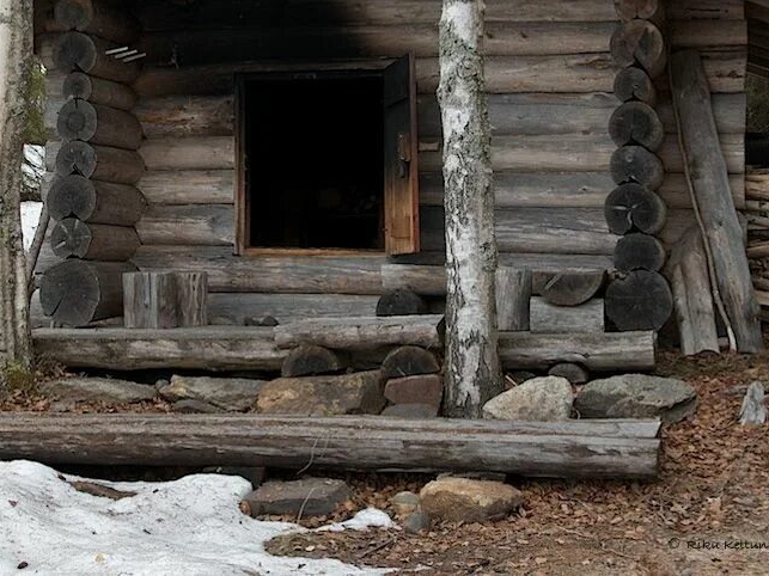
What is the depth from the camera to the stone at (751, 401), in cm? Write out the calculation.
Edges: (757, 381), (751, 426)
Real size across the view ≈ 29.9 cm
Size in pixels = √((757 - 751)² + (426 - 381)²) = 45 px
Focal length ≈ 1080 px
Distance from the camera = focal length · real size / size in pixels = 1080 · 29.9 / 45 = 717.6 cm
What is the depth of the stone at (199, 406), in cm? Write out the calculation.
Edges: (171, 406), (226, 410)
Real size across the view ≈ 40.1 cm
Size in pixels = √((226 - 171)² + (410 - 406)²) = 55 px
Distance from the camera = focal length · real size / size in pixels = 1080 · 40.1 / 55 = 787.4 cm
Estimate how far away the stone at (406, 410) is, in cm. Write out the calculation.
Edges: (382, 411), (438, 411)
Real size across the view ≈ 37.6 cm
Size in pixels = 438 - 382 = 56 px
Distance from the camera = focal length · real size / size in pixels = 1080 · 37.6 / 56 = 725.1 cm
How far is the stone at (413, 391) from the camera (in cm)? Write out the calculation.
Edges: (383, 388), (442, 392)
Real size across the view ≈ 40.1 cm
Size in pixels = √((442 - 383)² + (392 - 388)²) = 59 px
Distance from the camera = focal length · real size / size in pixels = 1080 · 40.1 / 59 = 734.0 cm
